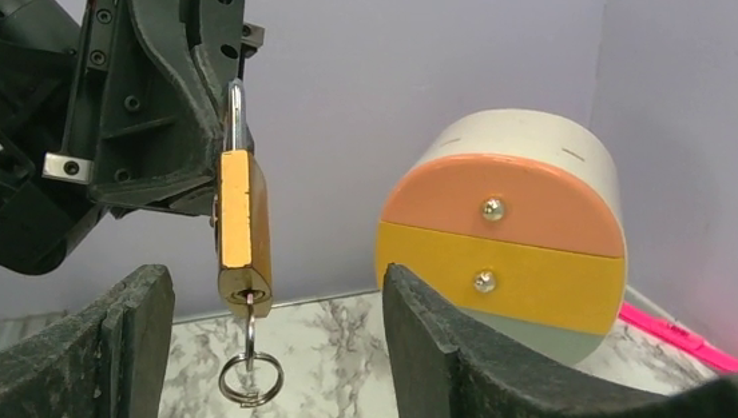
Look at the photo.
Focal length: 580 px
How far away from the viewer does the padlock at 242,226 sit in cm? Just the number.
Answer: 12.8
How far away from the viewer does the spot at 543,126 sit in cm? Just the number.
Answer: 62.0
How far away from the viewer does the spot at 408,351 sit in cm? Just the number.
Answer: 10.9
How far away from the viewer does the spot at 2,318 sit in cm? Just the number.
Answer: 71.0
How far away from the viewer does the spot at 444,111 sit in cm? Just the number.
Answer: 78.0
